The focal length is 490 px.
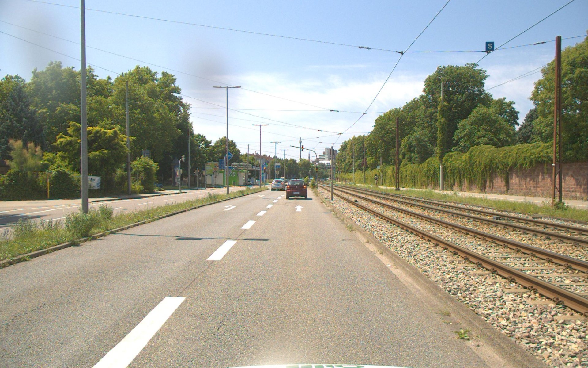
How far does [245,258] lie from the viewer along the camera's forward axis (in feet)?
30.5

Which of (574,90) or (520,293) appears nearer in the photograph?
(520,293)

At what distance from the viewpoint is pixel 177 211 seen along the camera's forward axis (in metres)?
21.5

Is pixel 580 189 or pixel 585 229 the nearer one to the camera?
pixel 585 229

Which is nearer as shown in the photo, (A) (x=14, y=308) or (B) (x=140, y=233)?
(A) (x=14, y=308)

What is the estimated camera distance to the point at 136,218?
1648 centimetres

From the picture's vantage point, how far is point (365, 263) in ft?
28.8

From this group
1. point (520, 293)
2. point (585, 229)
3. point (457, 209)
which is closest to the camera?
point (520, 293)

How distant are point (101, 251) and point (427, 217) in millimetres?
11795

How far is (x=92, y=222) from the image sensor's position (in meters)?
12.3

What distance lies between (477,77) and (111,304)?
57.7m

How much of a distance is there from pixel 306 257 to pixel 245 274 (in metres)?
1.93

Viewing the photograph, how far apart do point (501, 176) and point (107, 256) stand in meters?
33.1

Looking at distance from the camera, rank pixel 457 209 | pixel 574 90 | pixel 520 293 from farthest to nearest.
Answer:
1. pixel 574 90
2. pixel 457 209
3. pixel 520 293

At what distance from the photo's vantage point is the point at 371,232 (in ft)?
42.2

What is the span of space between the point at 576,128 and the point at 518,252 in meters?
20.4

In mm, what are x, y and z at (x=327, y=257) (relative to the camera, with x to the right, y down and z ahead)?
(546, 1394, 9499)

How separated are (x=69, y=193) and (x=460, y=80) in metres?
43.4

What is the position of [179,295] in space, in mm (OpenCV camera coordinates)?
(-1544, 1406, 6409)

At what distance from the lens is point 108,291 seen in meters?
6.68

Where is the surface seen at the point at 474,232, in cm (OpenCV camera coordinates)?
(467, 129, 1313)

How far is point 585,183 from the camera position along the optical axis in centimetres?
2631

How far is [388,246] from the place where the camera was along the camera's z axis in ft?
33.5
